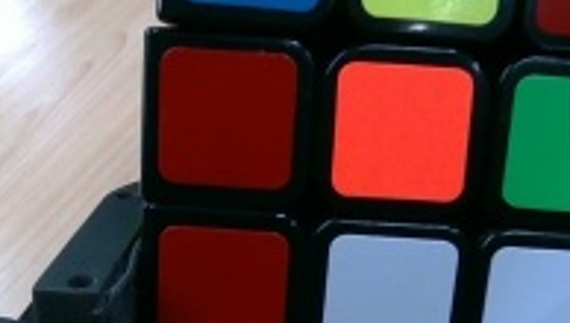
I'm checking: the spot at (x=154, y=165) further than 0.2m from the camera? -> No
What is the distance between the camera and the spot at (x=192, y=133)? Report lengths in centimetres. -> Around 7.9cm
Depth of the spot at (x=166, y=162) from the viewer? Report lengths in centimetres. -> Around 8.0cm
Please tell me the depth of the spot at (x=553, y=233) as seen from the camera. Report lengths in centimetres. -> Around 8.0cm
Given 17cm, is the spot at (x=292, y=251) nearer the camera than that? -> Yes
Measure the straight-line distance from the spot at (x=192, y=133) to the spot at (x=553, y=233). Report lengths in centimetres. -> Around 4.7cm
